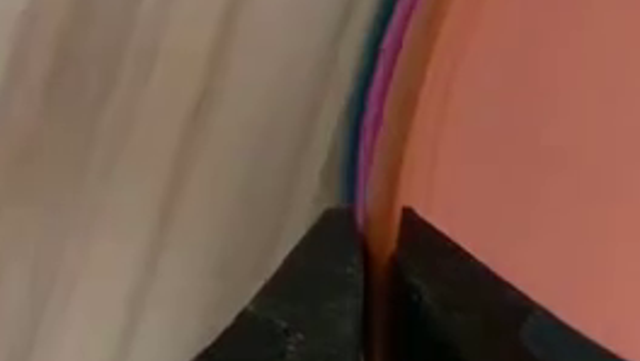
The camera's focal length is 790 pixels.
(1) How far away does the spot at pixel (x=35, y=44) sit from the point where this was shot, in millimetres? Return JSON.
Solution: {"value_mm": 191}
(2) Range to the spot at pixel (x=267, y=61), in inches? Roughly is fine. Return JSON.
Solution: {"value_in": 8}
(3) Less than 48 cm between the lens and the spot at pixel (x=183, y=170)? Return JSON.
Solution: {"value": true}
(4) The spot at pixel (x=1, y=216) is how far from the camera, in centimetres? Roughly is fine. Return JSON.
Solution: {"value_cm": 20}
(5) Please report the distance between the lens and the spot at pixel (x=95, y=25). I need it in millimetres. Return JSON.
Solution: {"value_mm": 195}
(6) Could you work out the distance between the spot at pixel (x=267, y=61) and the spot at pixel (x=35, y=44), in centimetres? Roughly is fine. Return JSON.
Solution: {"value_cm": 6}
